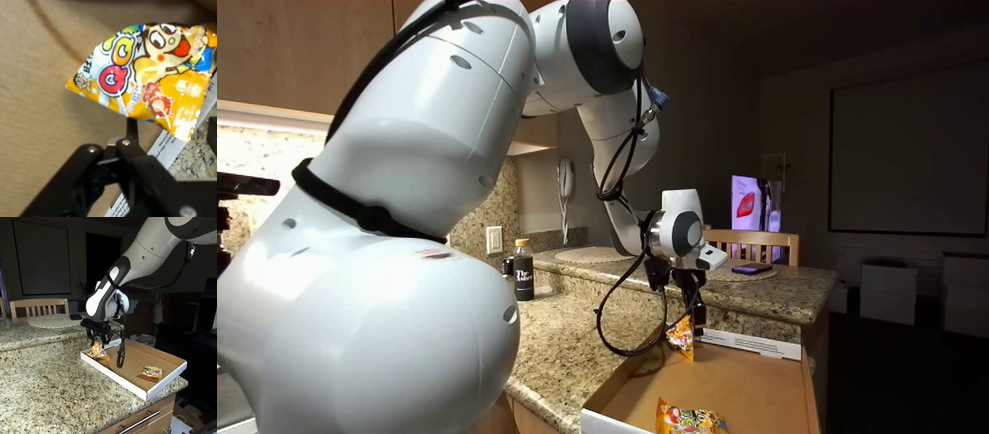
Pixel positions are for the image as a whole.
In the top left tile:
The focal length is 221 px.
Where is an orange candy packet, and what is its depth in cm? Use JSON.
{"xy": [151, 72], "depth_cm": 13.9}
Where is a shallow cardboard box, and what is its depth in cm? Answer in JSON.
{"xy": [1, 126], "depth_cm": 18.8}
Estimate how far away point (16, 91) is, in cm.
17.7
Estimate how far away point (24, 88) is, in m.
0.177
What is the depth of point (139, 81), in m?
0.140
